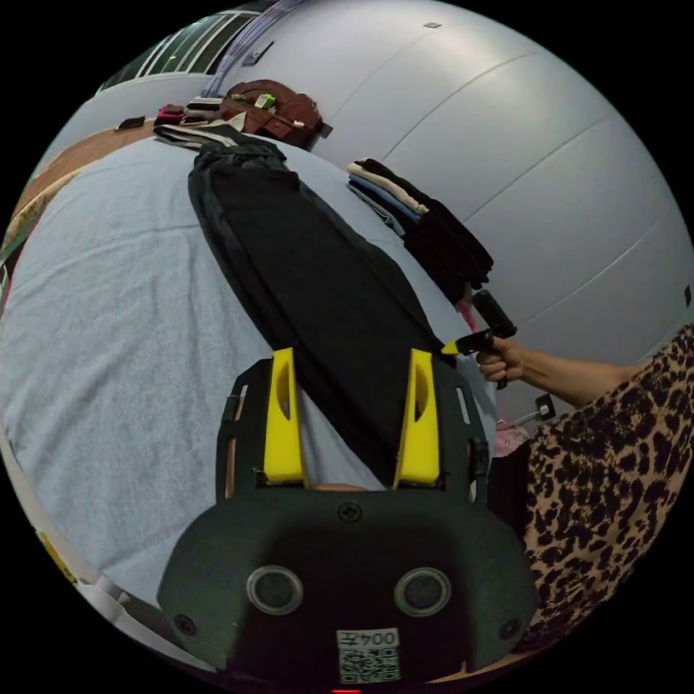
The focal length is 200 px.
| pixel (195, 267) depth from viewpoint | 16.5 centimeters |
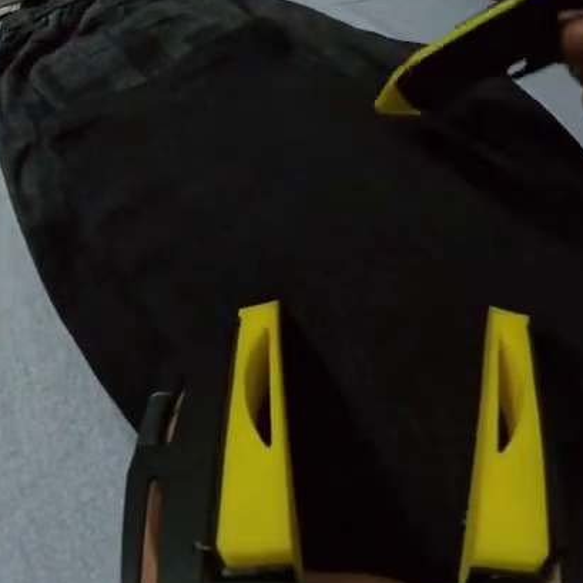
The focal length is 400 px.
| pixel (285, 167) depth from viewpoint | 21.7 centimeters |
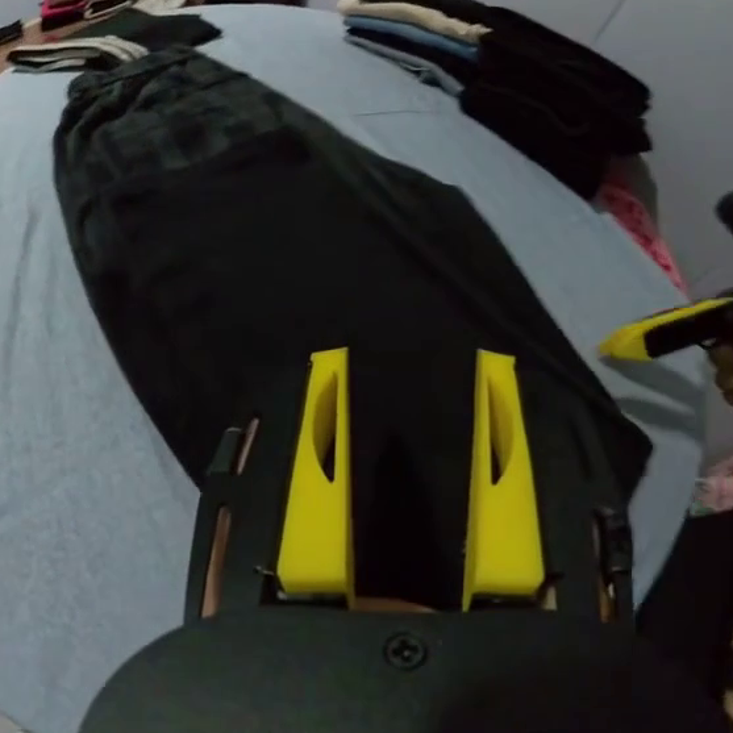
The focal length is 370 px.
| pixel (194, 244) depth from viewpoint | 24.7 centimeters |
